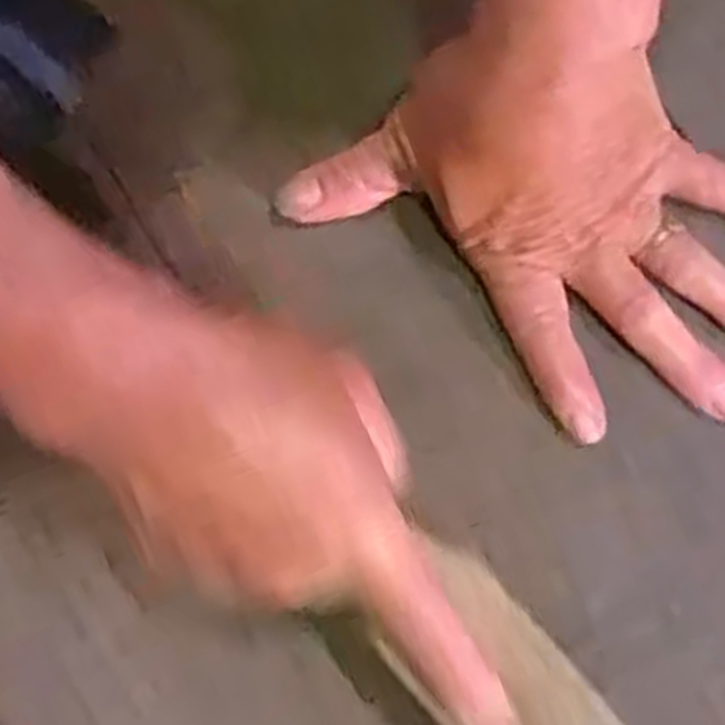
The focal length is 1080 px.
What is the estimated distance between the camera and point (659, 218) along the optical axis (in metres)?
0.36

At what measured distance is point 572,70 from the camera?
297mm

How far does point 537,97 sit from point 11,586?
0.739 ft

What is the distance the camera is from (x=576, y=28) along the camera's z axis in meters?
0.29

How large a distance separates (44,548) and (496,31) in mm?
214

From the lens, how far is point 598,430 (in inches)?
13.72

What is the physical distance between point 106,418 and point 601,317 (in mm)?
175

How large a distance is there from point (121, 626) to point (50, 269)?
0.14m

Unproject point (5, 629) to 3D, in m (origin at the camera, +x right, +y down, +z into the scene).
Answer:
(-0.115, 0.087, 0.353)

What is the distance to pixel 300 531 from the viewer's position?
27.7cm

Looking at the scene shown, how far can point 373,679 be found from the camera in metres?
0.34

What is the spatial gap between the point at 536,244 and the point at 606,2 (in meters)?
0.09

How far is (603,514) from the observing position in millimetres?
353

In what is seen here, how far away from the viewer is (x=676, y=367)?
1.158 ft

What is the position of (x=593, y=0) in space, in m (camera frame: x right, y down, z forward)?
(0.060, -0.093, 0.281)

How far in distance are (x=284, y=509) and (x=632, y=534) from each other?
13.4cm

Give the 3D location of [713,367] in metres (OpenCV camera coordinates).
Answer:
(0.115, 0.002, 0.349)

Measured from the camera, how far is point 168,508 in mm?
280
